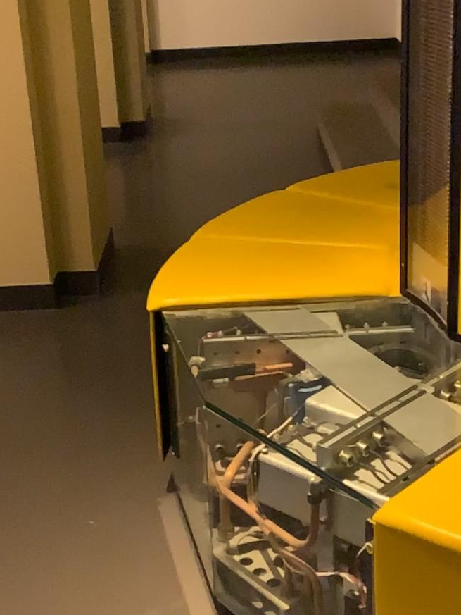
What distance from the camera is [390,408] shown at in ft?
6.91

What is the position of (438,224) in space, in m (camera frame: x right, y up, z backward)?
(0.45, 0.18, -2.45)

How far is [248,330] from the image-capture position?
99.9 inches

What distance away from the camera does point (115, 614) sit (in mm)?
2321

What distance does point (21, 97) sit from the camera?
3704 millimetres

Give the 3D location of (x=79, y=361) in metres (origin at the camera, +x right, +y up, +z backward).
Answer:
(-0.48, -0.17, -3.54)

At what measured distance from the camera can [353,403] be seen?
214 centimetres

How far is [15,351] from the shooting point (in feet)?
11.9

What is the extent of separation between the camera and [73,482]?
2838 millimetres

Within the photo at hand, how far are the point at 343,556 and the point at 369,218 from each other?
130 centimetres

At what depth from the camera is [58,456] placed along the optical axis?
2968 millimetres

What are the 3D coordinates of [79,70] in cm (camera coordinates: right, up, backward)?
(-57, 89, -421)

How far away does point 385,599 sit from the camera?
1770 mm
